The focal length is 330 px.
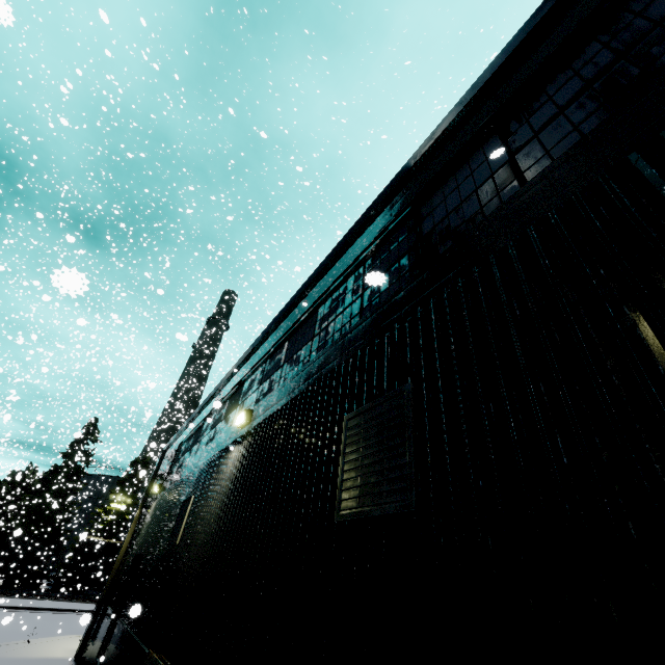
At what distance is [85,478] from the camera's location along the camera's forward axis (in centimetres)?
5003

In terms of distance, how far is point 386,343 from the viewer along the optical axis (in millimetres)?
3551

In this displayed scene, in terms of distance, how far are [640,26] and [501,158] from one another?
1.23 meters

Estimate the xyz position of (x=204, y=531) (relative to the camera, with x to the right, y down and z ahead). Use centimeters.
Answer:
(-237, 367, 614)

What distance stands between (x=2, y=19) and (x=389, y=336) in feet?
10.4

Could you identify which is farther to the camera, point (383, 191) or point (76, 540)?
point (76, 540)

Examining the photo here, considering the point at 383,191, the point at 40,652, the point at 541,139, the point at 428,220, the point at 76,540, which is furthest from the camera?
the point at 76,540

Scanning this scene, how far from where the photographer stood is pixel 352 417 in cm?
343

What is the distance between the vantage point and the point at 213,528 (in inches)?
227

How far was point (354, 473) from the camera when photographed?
3.02 meters

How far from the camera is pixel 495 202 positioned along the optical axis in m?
3.23

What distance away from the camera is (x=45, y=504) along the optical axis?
4194cm

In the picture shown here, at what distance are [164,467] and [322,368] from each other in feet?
45.3

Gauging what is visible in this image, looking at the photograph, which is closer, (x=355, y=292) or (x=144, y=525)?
(x=355, y=292)

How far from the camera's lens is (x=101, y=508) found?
138 ft

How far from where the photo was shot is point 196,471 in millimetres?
8852

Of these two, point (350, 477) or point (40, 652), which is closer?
point (350, 477)

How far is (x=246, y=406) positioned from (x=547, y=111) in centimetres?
733

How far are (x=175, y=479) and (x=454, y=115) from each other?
1246 centimetres

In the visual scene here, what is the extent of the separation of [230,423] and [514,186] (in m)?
7.92

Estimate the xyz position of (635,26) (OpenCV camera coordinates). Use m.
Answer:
(2.43, -2.45, 2.66)

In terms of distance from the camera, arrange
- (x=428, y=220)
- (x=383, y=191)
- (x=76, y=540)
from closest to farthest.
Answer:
1. (x=428, y=220)
2. (x=383, y=191)
3. (x=76, y=540)

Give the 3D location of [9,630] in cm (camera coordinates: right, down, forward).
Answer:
(-1654, 1526, 1705)
